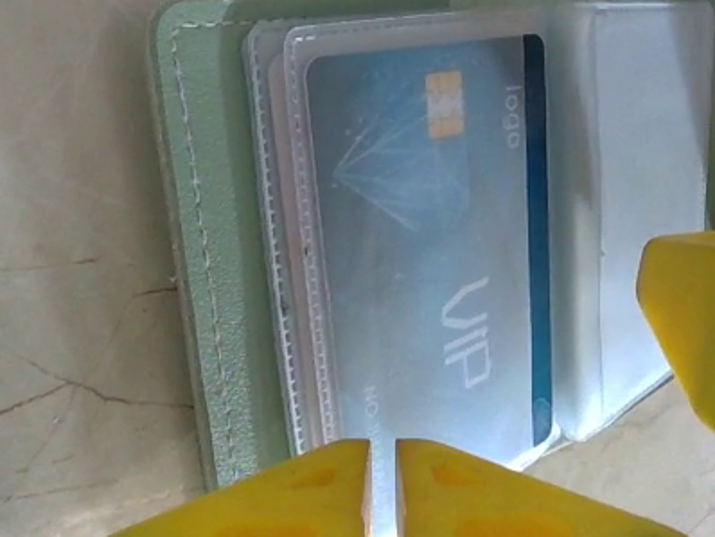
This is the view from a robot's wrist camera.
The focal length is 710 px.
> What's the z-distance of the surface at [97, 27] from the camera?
9 cm or so.
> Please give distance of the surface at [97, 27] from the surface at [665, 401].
About 18 cm, straight-line.
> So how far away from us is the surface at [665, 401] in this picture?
The surface at [665, 401] sits about 20 cm away.
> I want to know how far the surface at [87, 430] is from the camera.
Estimated at 10 cm.
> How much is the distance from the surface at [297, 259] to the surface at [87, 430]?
About 4 cm apart.
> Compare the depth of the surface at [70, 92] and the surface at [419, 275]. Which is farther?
The surface at [419, 275], it's more distant.
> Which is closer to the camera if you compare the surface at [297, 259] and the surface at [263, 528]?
The closer one is the surface at [263, 528].
